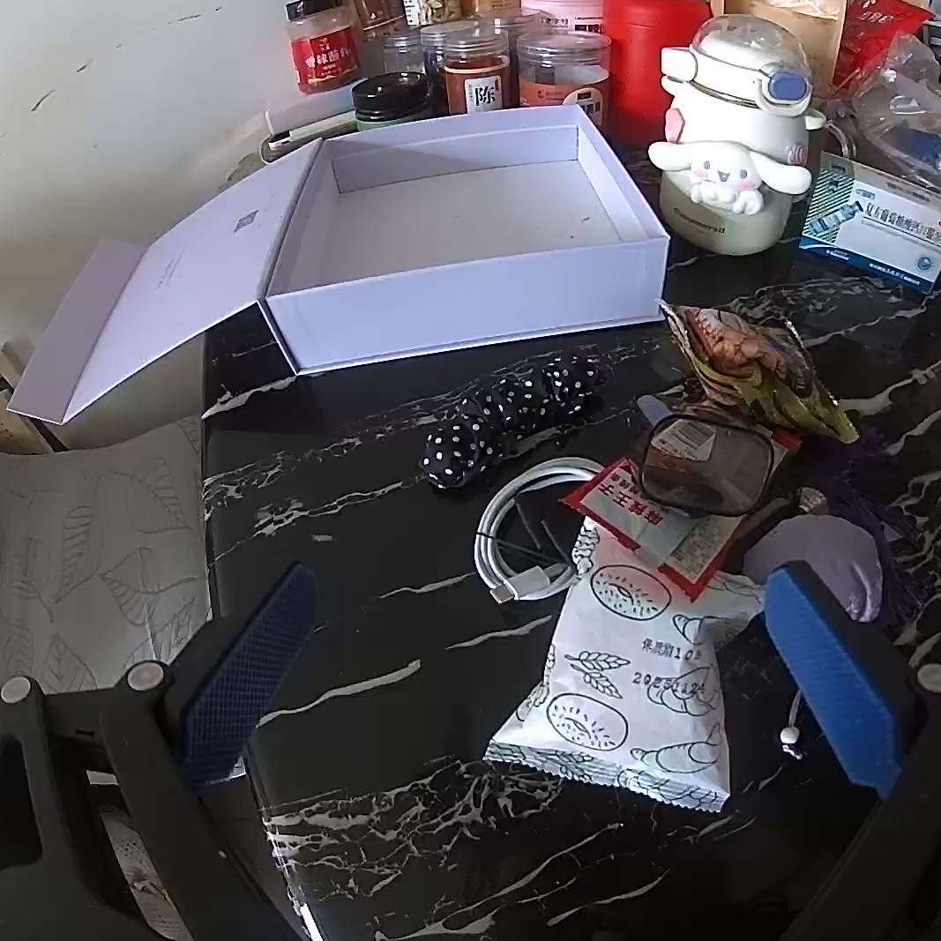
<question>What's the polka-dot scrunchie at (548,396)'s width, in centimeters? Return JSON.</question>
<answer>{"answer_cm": 3.1}</answer>
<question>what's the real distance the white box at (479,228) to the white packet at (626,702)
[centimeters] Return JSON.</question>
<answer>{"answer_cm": 33.2}</answer>
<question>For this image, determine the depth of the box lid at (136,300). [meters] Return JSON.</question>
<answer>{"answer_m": 0.348}</answer>
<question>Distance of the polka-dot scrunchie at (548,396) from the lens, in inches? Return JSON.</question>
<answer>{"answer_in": 10.5}</answer>
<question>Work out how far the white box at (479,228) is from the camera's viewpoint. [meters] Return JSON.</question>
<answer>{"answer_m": 0.389}</answer>
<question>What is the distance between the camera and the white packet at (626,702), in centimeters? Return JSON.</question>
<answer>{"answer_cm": 15.7}</answer>
